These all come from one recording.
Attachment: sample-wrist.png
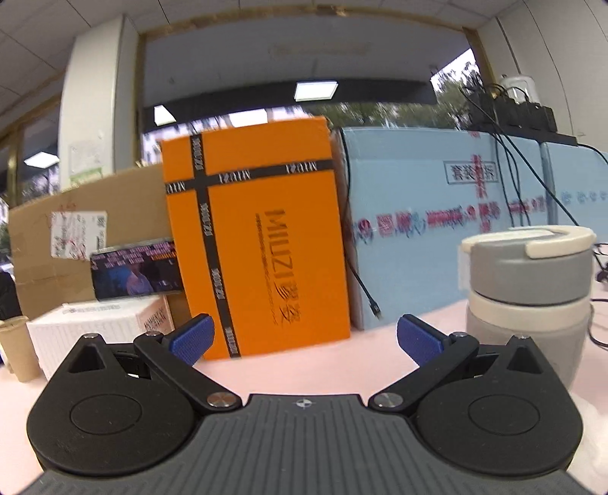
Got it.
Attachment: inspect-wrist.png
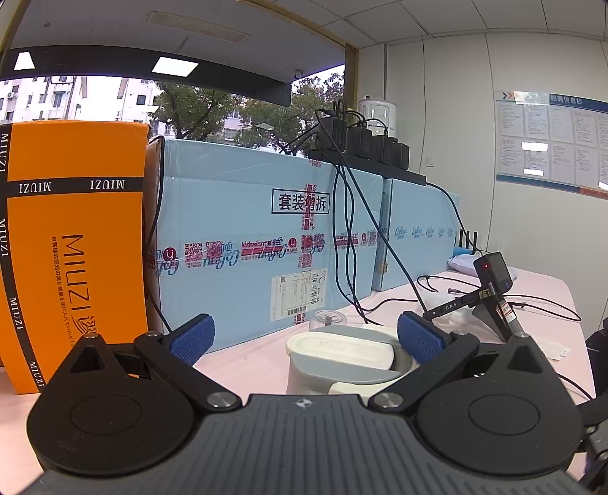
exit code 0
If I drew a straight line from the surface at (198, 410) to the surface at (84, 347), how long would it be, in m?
0.052 m.
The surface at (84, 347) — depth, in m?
0.073 m.
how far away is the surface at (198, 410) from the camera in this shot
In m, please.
0.060 m.
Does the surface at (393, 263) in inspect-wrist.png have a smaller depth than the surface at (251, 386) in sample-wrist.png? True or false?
False.
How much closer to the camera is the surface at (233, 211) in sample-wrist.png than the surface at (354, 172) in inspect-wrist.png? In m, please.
0.213 m.
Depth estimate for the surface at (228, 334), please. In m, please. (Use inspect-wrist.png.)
0.398 m.
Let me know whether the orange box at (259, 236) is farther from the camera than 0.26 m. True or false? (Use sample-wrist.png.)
True.
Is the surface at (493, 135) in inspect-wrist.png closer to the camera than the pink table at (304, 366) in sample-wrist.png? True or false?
False.
